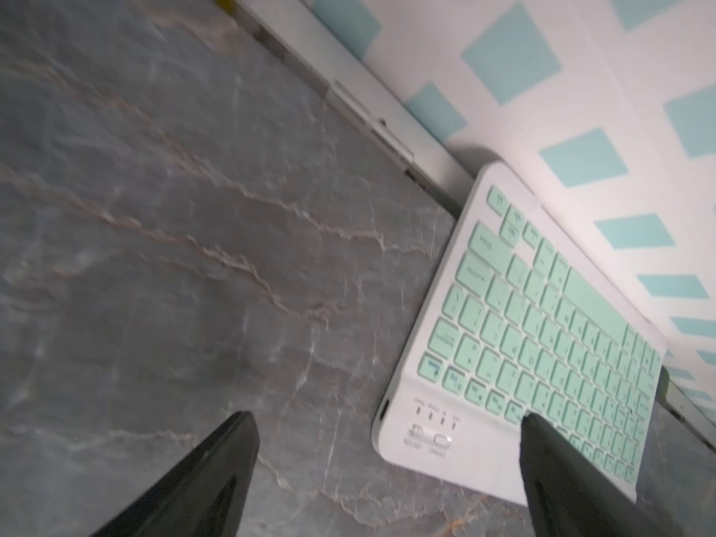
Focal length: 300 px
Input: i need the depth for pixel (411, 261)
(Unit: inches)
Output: Depth: 5.6 in.
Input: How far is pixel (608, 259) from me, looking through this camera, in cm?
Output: Its depth is about 17.6 cm.
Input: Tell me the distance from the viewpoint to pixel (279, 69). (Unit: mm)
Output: 116 mm from the camera.
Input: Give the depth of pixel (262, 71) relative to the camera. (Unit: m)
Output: 0.114 m, roughly.
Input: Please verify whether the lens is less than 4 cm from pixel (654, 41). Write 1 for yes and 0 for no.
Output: 0
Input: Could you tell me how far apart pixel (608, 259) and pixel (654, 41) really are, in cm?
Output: It comes to 13.3 cm.
